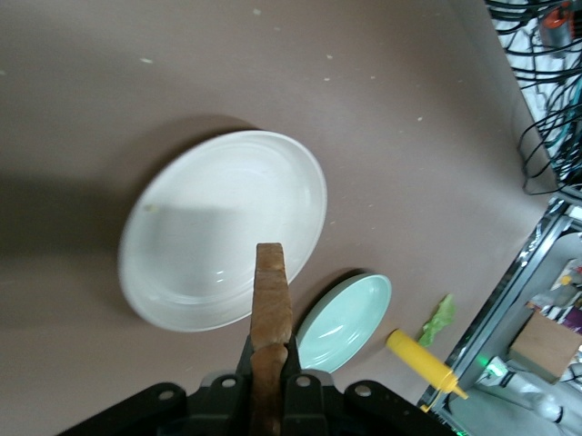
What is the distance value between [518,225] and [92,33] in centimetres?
120.2

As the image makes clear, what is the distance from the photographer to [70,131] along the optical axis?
217mm

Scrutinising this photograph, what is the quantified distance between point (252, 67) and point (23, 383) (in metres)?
0.309

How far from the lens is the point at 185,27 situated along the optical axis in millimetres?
230

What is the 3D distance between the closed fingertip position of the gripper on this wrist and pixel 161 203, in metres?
0.155

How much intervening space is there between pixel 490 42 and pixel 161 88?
453 millimetres

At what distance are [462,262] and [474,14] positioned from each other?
615 millimetres

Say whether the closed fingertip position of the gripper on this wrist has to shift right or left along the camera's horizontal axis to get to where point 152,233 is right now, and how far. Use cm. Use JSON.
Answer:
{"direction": "left", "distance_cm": 10.0}

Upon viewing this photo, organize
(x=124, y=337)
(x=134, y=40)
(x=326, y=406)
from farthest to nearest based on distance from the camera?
(x=124, y=337), (x=134, y=40), (x=326, y=406)

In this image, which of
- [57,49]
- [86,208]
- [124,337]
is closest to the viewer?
[57,49]

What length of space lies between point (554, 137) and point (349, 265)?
705mm

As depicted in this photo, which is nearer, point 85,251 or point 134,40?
point 134,40

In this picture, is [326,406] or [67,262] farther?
[67,262]

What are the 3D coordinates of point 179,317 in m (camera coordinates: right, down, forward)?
(-0.104, 0.087, 0.320)

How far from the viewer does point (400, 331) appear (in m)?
0.796

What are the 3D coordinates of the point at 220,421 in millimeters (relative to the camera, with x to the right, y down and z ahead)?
(-19, 52, 91)

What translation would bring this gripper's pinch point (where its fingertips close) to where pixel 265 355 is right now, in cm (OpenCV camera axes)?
(0.0, -1.3, -3.4)

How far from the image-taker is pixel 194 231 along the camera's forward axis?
0.300 metres

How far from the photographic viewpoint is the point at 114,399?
1.141ft

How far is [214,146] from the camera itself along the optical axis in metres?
0.269

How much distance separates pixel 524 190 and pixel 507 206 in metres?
0.078

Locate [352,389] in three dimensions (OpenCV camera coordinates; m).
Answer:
(0.018, 0.053, 0.110)

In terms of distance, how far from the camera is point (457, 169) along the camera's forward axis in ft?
1.961

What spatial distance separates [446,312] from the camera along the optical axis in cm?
97.5

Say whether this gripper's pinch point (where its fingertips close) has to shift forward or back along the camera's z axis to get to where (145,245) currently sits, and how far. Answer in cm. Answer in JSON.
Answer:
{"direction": "forward", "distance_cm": 10.9}

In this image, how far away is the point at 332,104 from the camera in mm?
345

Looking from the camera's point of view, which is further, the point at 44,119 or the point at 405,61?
the point at 405,61
